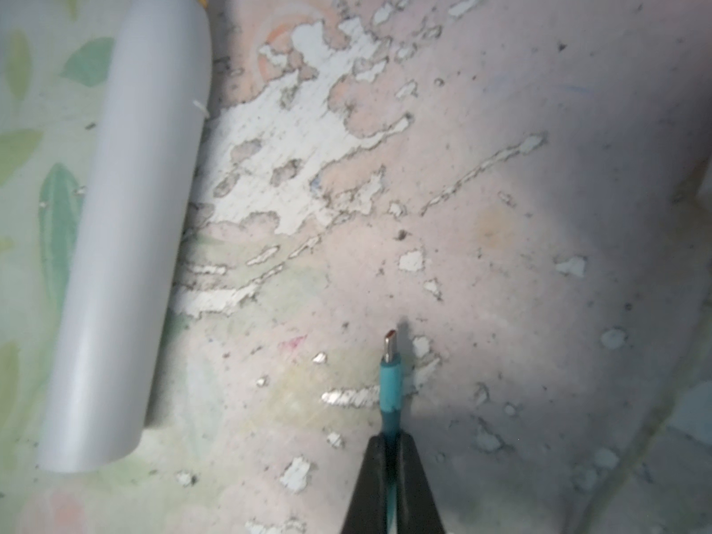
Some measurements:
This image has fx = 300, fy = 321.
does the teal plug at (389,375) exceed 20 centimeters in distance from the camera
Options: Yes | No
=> No
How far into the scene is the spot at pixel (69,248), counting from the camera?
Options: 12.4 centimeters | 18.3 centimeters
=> 12.4 centimeters
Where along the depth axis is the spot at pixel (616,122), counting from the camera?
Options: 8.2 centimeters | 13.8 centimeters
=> 8.2 centimeters
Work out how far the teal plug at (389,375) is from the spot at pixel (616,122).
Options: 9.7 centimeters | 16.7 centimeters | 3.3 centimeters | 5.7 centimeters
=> 9.7 centimeters
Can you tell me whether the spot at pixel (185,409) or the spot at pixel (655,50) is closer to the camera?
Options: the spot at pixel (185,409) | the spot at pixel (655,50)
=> the spot at pixel (655,50)
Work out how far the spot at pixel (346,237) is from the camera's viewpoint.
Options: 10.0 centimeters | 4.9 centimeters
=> 10.0 centimeters
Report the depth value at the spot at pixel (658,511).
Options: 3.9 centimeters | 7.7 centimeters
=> 7.7 centimeters
